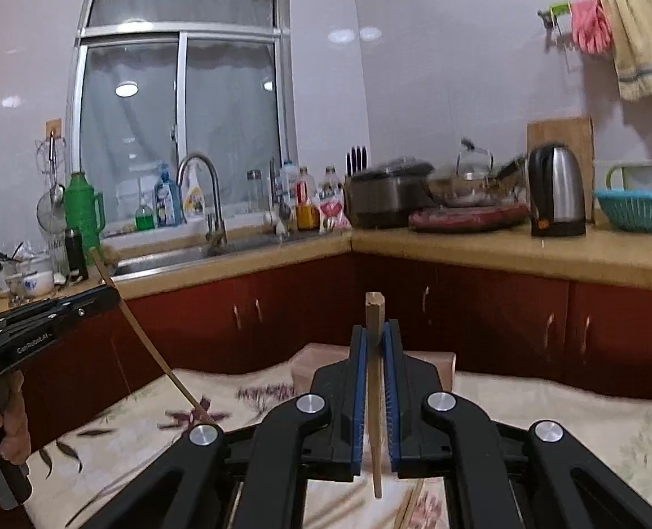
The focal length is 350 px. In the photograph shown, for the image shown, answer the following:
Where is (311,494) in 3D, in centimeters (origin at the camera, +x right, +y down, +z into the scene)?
(-2.7, 27.6, 34.9)

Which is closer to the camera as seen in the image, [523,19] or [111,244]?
[523,19]

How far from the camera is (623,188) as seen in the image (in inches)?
25.54

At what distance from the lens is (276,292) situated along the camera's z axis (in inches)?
39.93

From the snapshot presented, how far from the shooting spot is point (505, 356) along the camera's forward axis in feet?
2.229

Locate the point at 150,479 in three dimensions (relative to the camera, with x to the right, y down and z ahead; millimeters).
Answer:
(-34, 40, 49)

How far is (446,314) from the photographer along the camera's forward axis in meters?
0.829

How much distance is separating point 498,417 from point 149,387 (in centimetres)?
66.1

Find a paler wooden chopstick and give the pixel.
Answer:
[375,349]

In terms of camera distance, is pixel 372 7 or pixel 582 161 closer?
pixel 582 161

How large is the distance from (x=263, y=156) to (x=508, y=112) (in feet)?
3.912

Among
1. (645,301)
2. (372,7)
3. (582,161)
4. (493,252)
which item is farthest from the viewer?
(372,7)

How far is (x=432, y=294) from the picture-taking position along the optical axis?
0.861 m

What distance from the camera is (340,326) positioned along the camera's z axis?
1146mm

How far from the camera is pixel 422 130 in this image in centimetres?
147.9

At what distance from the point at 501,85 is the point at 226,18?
1.498 meters

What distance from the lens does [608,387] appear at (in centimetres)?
47.3

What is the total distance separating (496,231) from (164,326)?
946 mm
